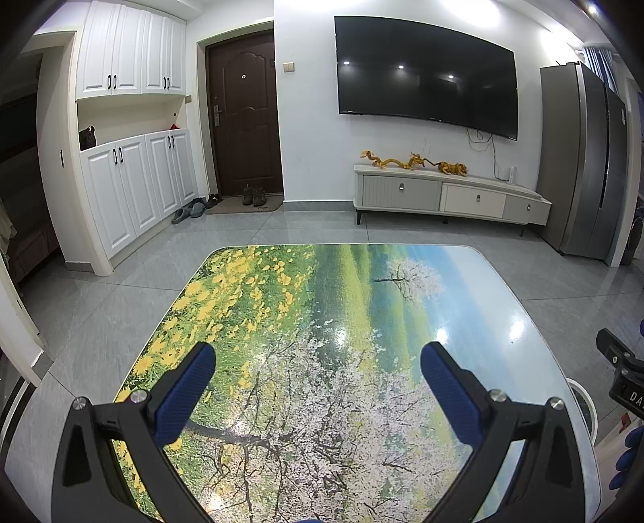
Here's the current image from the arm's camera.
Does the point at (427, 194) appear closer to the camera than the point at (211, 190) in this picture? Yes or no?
Yes
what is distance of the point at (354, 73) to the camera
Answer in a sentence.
The point at (354, 73) has a depth from the camera of 4.5 feet.
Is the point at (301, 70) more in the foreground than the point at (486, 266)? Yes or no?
No
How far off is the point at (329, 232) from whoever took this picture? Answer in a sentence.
The distance from the camera to the point at (329, 232) comes out to 5.6 feet.
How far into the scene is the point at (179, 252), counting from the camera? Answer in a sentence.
Looking through the camera, the point at (179, 252) is about 5.2 feet away.
